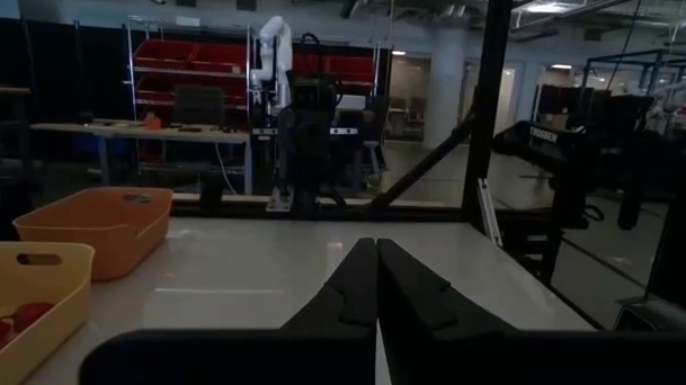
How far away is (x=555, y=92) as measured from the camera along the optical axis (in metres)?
4.08

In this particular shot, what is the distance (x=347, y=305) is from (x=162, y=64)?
4122mm

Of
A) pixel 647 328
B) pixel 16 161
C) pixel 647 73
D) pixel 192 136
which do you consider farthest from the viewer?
pixel 647 73

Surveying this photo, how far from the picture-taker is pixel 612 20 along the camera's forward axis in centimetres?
402.9

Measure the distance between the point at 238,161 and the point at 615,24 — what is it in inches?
172.76

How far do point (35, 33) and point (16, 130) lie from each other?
0.99 m

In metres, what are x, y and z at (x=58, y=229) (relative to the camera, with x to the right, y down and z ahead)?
(-0.359, 0.046, 0.458)

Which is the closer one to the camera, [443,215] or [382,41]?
[443,215]

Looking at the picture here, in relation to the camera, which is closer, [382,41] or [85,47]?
[85,47]

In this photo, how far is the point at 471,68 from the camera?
14.019 feet

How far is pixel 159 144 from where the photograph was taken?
3.42 meters

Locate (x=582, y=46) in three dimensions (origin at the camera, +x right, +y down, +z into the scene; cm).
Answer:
(274.1, -166.5, 410.1)

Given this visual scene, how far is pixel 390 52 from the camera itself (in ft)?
13.75

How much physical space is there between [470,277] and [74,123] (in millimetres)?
3453

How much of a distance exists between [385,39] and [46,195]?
371.8 centimetres

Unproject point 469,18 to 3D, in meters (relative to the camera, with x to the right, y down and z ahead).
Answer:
(1.470, -2.026, 4.218)

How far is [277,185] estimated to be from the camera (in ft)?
2.73

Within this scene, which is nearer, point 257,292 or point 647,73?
point 257,292

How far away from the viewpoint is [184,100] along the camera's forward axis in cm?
337.8

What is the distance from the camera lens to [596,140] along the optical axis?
0.72 meters

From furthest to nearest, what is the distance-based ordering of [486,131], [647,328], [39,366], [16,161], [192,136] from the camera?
[16,161], [192,136], [486,131], [647,328], [39,366]

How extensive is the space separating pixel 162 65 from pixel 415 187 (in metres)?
3.53

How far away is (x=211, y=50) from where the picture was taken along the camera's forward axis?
11.744ft
